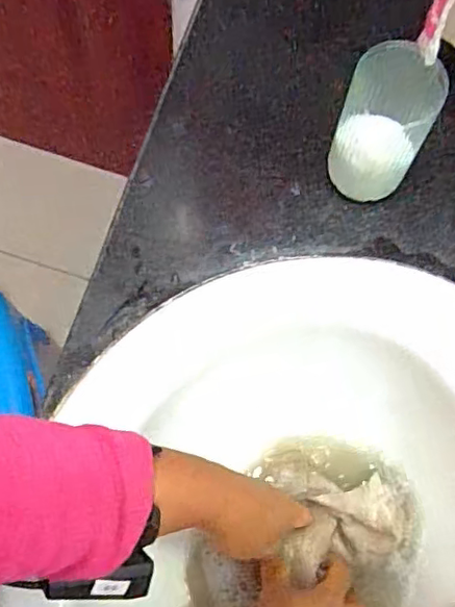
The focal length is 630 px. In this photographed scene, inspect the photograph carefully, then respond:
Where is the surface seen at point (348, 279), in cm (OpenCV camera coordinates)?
(9.5, -1.7, 50.5)

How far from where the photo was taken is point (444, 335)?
494mm

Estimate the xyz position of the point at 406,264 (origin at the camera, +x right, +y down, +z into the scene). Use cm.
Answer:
(14.5, -2.9, 51.9)

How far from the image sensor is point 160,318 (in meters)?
0.492

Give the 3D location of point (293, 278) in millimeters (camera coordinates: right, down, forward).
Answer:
(52, -17, 504)

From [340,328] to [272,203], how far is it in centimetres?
12.1

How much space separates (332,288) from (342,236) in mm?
50

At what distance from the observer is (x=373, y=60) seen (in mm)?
470

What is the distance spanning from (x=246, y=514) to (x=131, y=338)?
6.26 inches

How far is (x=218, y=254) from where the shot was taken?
52.1cm

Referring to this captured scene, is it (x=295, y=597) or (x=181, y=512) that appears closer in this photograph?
(x=181, y=512)

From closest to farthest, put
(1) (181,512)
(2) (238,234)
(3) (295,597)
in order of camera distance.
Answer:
(1) (181,512), (3) (295,597), (2) (238,234)

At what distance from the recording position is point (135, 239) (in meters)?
0.528

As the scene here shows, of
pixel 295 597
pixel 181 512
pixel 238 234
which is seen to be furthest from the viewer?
pixel 238 234

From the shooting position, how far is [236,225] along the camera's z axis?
53.1 centimetres

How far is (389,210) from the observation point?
535mm

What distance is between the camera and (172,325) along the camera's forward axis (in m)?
0.491

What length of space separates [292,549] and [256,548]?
10.7cm

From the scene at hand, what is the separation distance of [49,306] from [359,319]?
100.4 centimetres

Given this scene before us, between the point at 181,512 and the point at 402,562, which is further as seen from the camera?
the point at 402,562

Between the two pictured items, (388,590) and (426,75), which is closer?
(426,75)

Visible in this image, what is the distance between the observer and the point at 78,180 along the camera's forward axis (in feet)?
4.882
